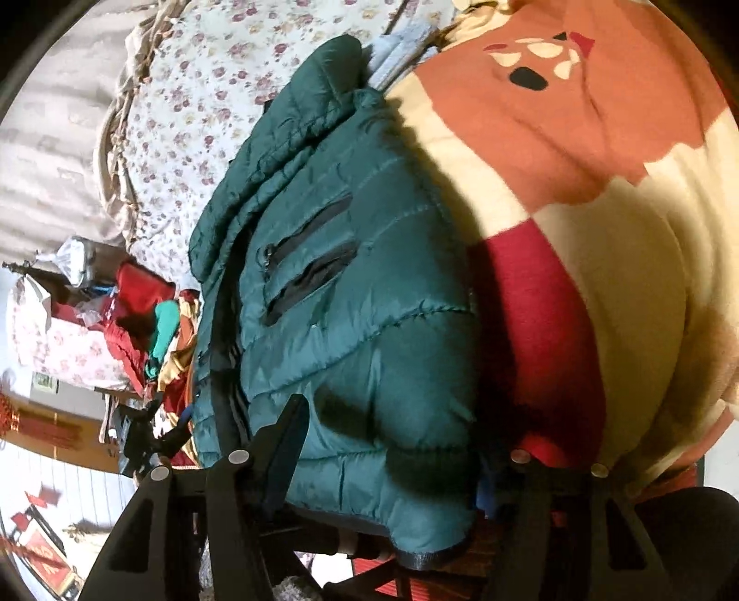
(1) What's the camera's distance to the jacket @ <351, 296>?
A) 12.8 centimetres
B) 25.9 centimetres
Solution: A
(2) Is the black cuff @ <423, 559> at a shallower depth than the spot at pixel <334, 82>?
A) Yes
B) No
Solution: A
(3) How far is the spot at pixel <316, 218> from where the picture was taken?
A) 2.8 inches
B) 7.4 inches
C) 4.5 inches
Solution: B
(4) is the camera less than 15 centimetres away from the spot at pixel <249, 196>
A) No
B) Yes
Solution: A
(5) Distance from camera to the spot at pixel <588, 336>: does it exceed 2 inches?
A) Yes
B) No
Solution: A
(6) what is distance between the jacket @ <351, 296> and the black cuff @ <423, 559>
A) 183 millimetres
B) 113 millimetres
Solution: B
